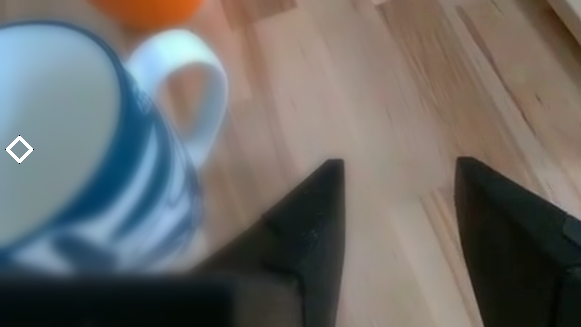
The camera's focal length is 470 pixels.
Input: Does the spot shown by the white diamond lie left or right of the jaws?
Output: left
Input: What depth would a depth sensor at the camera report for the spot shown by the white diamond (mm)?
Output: 178 mm
